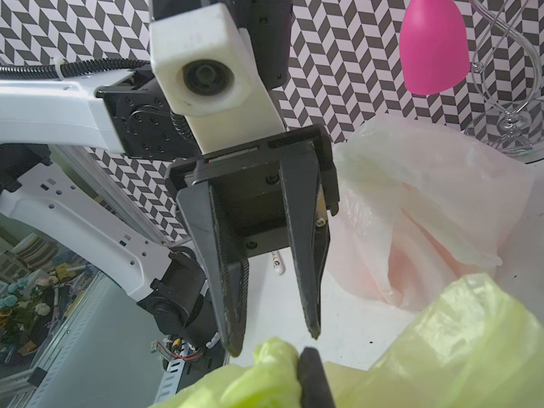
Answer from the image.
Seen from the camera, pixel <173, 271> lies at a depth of 44.0 cm.
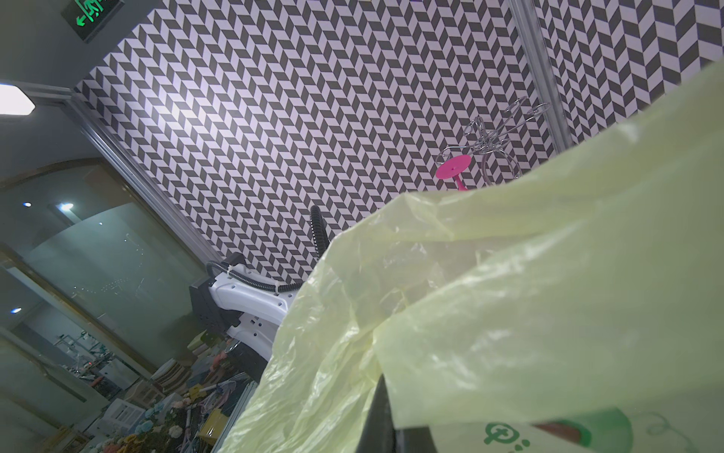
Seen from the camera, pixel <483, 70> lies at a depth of 60.9 cm.
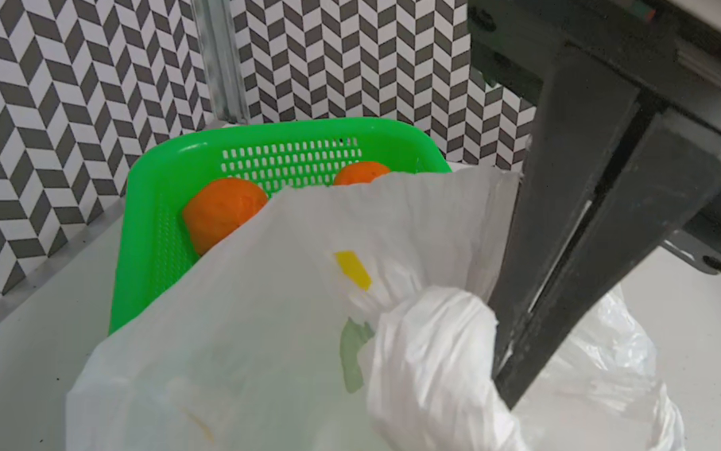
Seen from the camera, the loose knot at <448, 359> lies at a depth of 9.8 cm.
